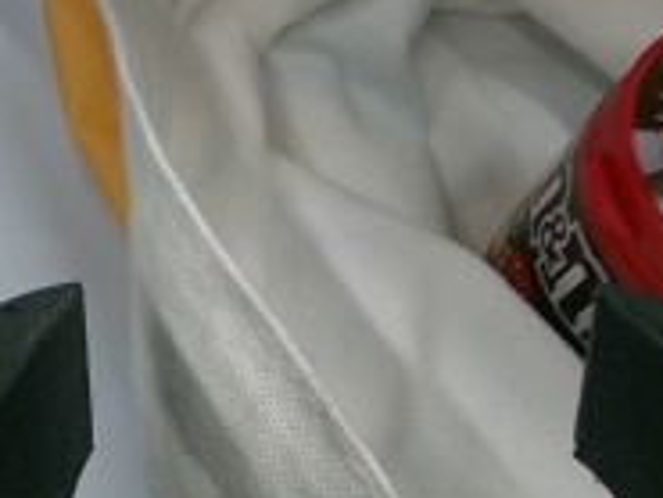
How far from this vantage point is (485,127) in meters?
0.219

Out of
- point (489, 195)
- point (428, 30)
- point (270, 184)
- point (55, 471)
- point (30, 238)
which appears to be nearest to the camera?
point (55, 471)

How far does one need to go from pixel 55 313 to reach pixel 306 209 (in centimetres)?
7.5

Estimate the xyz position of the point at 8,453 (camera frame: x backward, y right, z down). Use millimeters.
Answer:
(-71, -31, 19)

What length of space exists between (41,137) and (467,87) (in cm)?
11.7

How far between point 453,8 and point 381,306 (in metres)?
0.119

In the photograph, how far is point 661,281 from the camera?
133 mm

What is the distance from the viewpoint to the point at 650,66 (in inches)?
5.62

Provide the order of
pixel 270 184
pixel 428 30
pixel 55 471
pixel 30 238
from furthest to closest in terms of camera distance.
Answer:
pixel 428 30, pixel 30 238, pixel 270 184, pixel 55 471

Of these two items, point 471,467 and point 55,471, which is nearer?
point 55,471

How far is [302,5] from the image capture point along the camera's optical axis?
18.1 centimetres

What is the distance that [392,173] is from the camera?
192 millimetres

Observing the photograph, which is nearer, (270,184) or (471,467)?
(471,467)

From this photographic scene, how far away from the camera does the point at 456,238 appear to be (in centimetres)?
20.2

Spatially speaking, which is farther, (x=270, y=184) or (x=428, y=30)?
(x=428, y=30)

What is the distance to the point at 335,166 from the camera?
0.186 meters

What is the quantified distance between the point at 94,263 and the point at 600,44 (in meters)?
0.137

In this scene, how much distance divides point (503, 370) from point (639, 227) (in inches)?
1.34

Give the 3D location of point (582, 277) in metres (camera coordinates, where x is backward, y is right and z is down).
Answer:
(-0.149, 0.046, 0.006)

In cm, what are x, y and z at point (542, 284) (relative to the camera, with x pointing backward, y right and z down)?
(-16.3, 4.3, 0.7)

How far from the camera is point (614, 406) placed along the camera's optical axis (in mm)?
94

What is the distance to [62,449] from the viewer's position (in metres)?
0.087

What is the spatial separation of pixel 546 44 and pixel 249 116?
0.329ft
